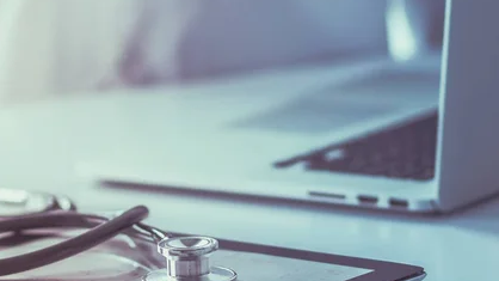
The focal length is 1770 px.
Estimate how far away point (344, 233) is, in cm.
104.6
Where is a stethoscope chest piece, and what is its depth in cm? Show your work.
Position in the image: (189, 268)
Edge pixels: (146, 274), (235, 272)
Size in the image = sqrt((235 - 146)^2 + (274 - 272)^2) = 89 px
Physical size ≈ 4.4 cm
Distance = focal length * physical size / size in the image = 1770 * 4.4 / 89 = 87.5 cm
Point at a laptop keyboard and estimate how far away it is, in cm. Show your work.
Position in the image: (380, 152)
Edge pixels: (275, 165), (435, 145)
Size in the image = sqrt((435 - 275)^2 + (165 - 145)^2) = 161 px
Physical size ≈ 10.9 cm
Distance = focal length * physical size / size in the image = 1770 * 10.9 / 161 = 119.8 cm
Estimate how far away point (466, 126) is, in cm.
104.1
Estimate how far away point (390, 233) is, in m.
1.039
